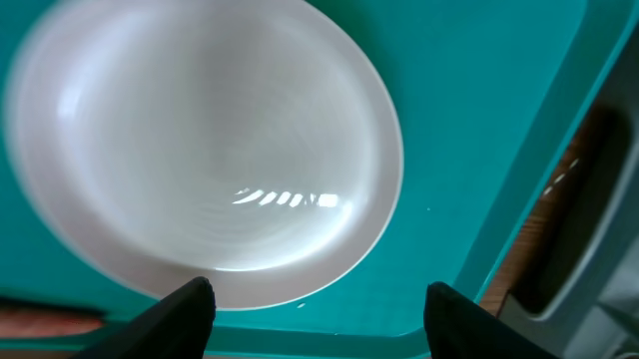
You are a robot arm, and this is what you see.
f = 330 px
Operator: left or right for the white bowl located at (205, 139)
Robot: Left, that's it.
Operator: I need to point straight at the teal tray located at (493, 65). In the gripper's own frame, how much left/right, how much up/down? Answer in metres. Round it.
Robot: Move the gripper 0.09 m to the right and 0.05 m up.
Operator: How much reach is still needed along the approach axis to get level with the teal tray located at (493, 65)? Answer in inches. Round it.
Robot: 4 in more.
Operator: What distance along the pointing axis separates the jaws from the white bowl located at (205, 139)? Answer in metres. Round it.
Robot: I'd say 0.09 m.
